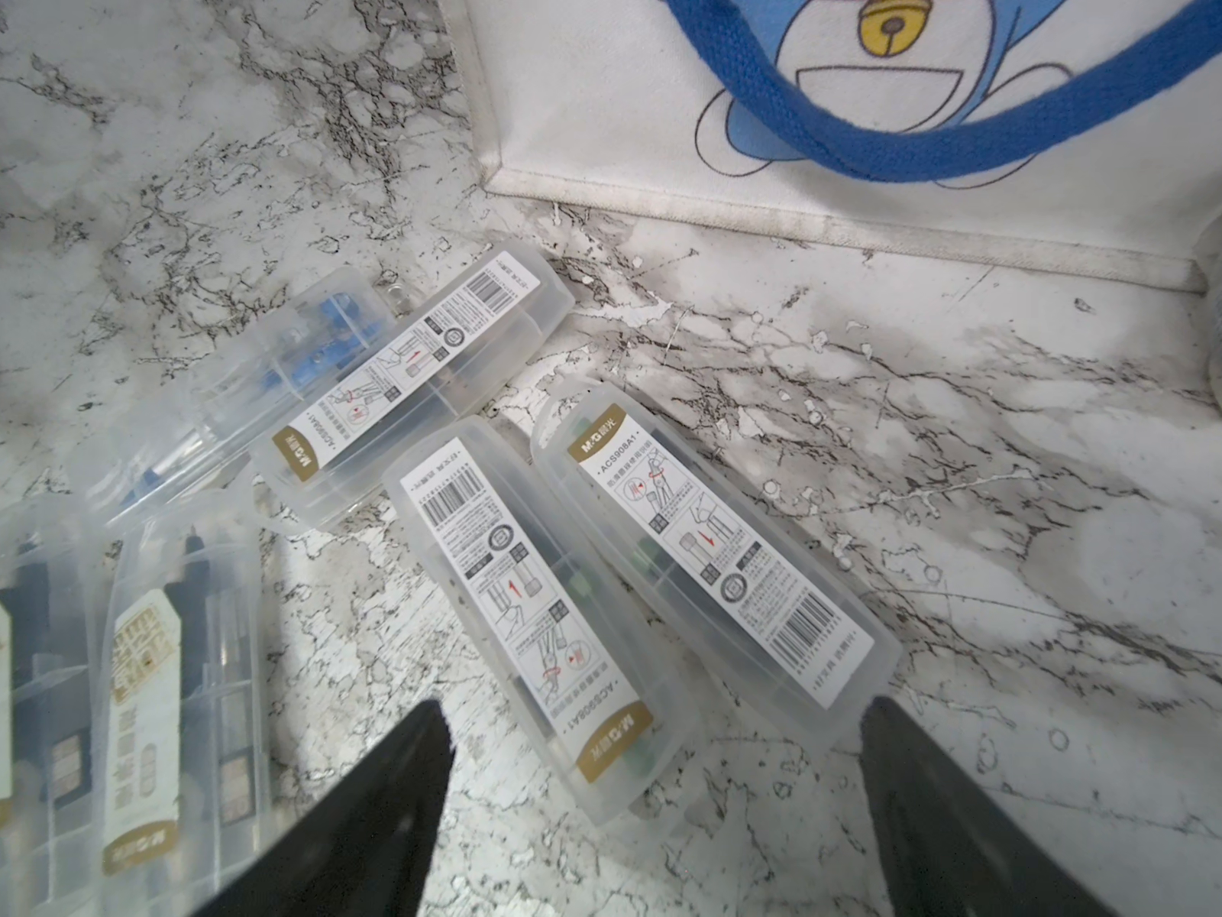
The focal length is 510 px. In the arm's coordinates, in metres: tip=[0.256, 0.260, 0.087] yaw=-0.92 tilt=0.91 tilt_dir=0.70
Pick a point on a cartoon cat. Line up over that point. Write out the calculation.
Cartoon cat: pixel (897, 65)
Going straight down, the gripper lands at: (667, 727)
Gap right in the picture ≈ 0.073 m
Gap up in the picture ≈ 0.174 m
Picture right, in the arm's axes = (cos(yaw), sin(yaw)) = (cos(-0.92), sin(-0.92)) = (0.606, -0.796)
Picture up, in the arm's axes = (-sin(yaw), cos(yaw)) = (0.796, 0.606)
Move = gap right · picture right + gap up · picture up = 0.073 · (0.606, -0.796) + 0.174 · (0.796, 0.606) = (0.183, 0.047) m
Goal = tip + move = (0.256, 0.260) + (0.183, 0.047) = (0.439, 0.307) m
Distance to move = √(0.183² + 0.047²) = 0.189 m
Lined up already (within 0.02 m)? 0.189 ≥ 0.02, so no
